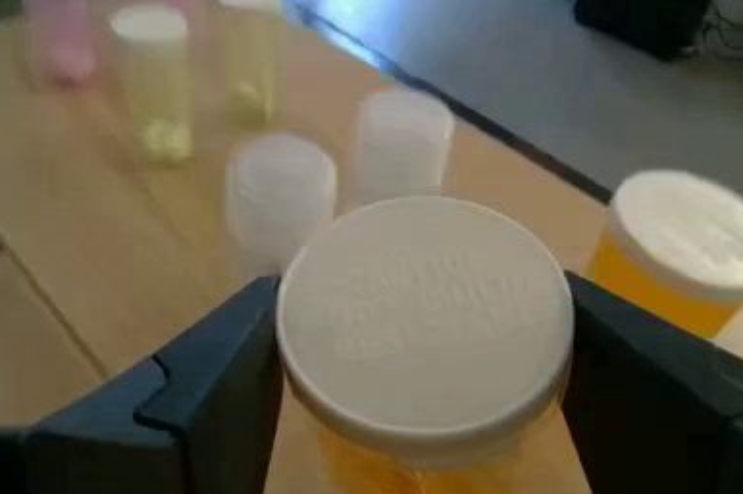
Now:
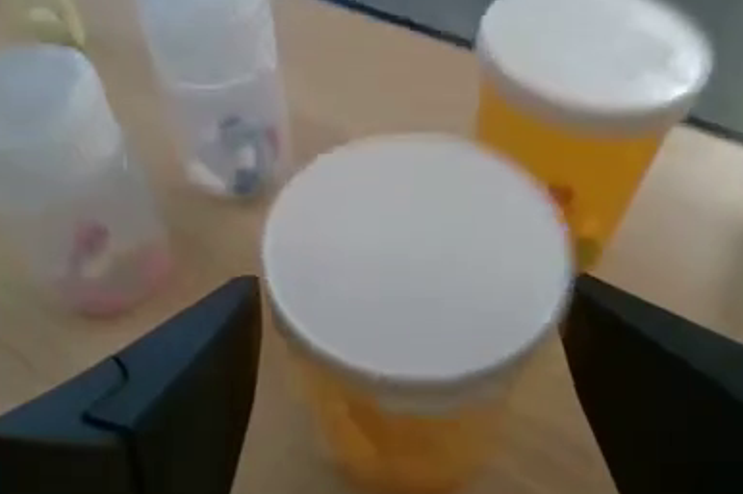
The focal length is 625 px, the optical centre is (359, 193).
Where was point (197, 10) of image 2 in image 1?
[401, 132]
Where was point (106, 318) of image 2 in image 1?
hidden
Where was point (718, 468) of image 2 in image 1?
on the gripper
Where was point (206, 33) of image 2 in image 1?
[404, 150]
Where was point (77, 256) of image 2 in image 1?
hidden
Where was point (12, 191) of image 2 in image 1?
[261, 237]
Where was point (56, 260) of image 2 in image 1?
hidden
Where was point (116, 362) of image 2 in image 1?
on the gripper
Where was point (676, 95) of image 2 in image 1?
out of view
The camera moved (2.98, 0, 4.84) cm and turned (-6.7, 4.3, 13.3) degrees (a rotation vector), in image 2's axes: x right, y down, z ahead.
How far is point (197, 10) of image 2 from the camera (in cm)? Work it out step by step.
Same point in image 1: (401, 132)
Lens distortion: small
Without the rotation = (401, 132) rotated by (6.7, -4.3, -13.3) degrees = (331, 55)
Disparity in x = 331 - 197 = 134 px
Pixels from centre = 331 - 359 = -28 px
Depth = (focal length * move right - pixels from centre * move ahead) / disparity = (625 * 2.98 - (-28) * 4.84) / 134 = (1862.5 - (-135.52)) / 134 = 1998.02 / 134 = 14.9 cm
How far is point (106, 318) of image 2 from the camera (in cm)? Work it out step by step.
Same point in image 1: hidden, so can't triangulate
Depth by eye ≈ 15.8 cm
